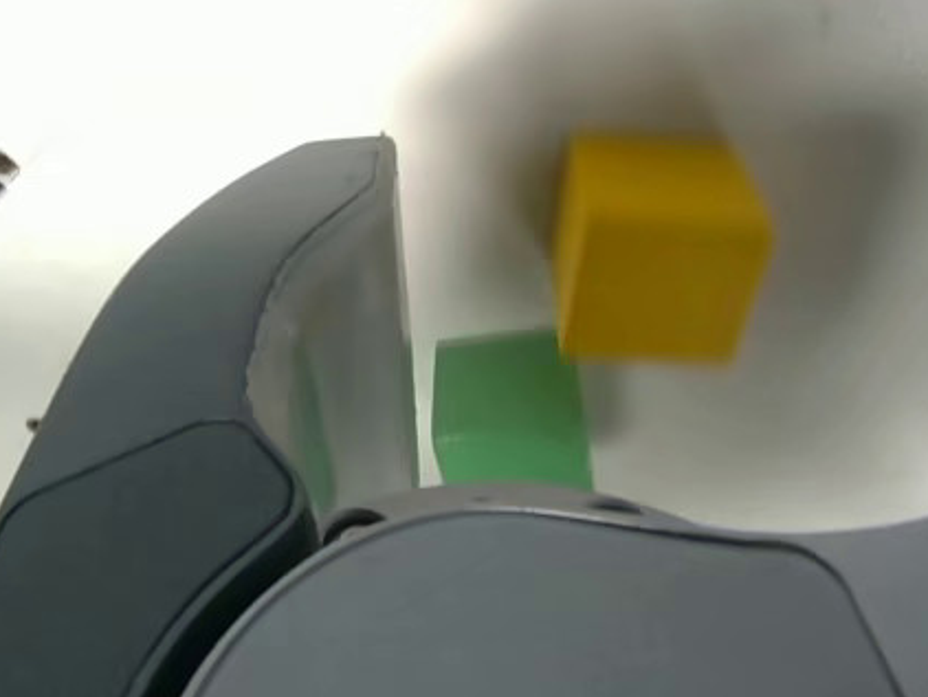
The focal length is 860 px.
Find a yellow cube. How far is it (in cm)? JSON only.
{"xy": [665, 218], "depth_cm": 18.2}
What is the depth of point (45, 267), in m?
0.253
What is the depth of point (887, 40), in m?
0.196
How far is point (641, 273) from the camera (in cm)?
18.9
